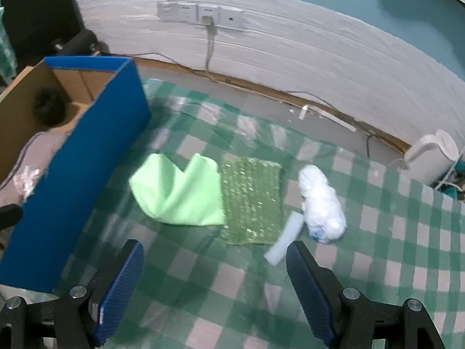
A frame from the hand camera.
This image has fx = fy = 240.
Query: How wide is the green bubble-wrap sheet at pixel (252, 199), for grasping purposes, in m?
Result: That'd be about 0.074m.
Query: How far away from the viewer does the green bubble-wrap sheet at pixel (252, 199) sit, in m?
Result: 0.282m, roughly.
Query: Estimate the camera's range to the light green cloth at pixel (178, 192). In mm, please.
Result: Somewhere near 274mm.
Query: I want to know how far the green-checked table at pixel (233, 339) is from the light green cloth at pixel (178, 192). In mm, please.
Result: About 180mm, straight-line.
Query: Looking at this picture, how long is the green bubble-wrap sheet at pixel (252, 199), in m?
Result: It measures roughly 0.106m.
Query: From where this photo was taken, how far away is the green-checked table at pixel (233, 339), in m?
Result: Looks like 0.221m.
